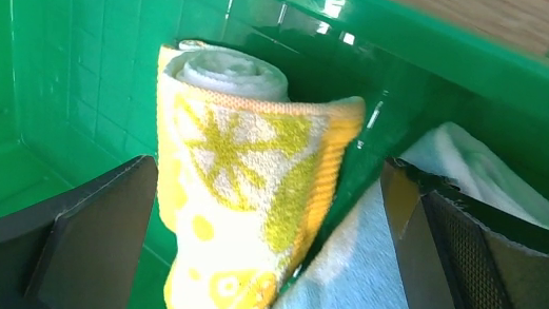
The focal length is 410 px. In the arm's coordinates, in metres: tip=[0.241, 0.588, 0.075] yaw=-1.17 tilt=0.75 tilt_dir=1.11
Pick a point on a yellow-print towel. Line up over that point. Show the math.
Yellow-print towel: pixel (250, 161)
Going straight down, the gripper lands at: (266, 168)
Gap right in the picture: about -0.003 m
Gap up in the picture: about 0.005 m
Picture right, in the arm's axes = (cos(yaw), sin(yaw)) = (cos(-1.17), sin(-1.17)) = (0.390, -0.921)
Picture up, in the arm's axes = (-sin(yaw), cos(yaw)) = (0.921, 0.390)
Move = gap right * picture right + gap up * picture up = -0.003 * (0.390, -0.921) + 0.005 * (0.921, 0.390) = (0.003, 0.005) m
Goal = tip + move = (0.241, 0.588) + (0.003, 0.005) = (0.244, 0.593) m
Length of the move = sqrt(0.003^2 + 0.005^2) = 0.006 m
Lined up before moving (within 0.02 m)? 0.006 < 0.02, so yes
